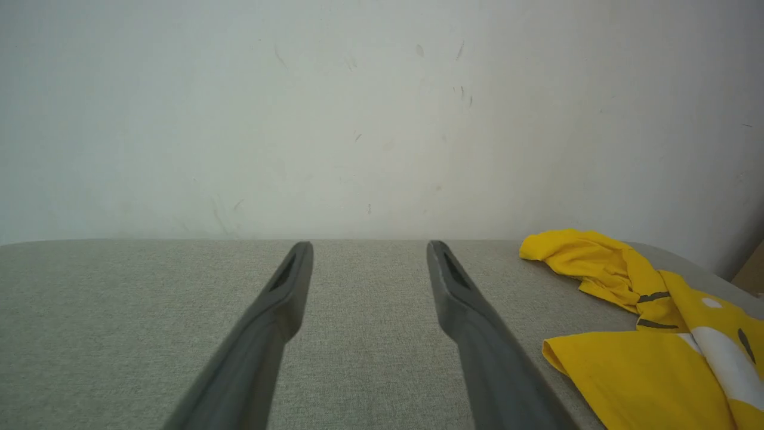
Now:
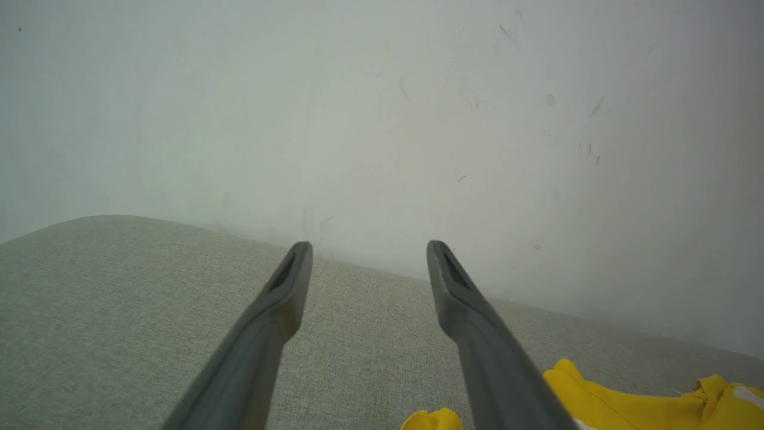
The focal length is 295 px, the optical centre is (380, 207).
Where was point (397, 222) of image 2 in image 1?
[308, 191]
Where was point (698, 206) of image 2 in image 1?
[558, 126]
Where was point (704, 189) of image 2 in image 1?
[560, 111]
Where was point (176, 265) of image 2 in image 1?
[73, 276]
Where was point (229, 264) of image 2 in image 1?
[132, 264]
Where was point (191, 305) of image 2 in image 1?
[94, 307]
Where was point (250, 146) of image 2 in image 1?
[133, 143]
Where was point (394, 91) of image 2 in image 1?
[272, 62]
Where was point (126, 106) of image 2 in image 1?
out of view
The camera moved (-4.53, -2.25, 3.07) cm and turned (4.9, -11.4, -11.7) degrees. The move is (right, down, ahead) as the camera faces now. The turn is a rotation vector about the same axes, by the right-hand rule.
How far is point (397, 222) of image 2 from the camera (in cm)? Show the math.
Same point in image 1: (308, 191)
Lens distortion: small
Corrected for the turn = (308, 191) rotated by (-4.9, 11.4, 11.7) degrees = (370, 208)
Parallax in x = 370 − 397 = -27 px
Pixels from centre = 370 − 380 = -10 px
Depth = (focal length × move right − pixels from centre × move ahead) / parallax = (295 × (-4.53) − (-10) × 3.07) / (-27) = (-1336.35 − (-30.7)) / (-27) = -1305.65 / (-27) = 48.4 cm
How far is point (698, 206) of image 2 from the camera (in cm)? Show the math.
Same point in image 1: (558, 126)
Lens distortion: too large to triangulate
Estimated depth ≈ 41.3 cm
